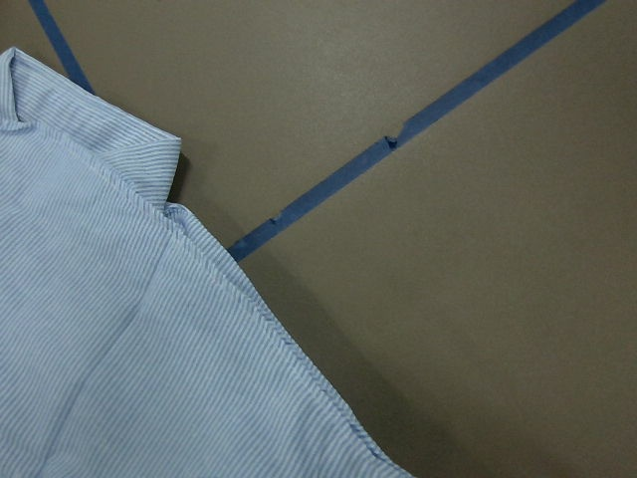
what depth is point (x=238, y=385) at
204 mm
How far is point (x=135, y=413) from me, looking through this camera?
210 mm
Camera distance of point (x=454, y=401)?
195 mm
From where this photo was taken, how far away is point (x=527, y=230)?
210 mm
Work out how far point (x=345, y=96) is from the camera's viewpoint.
248 mm
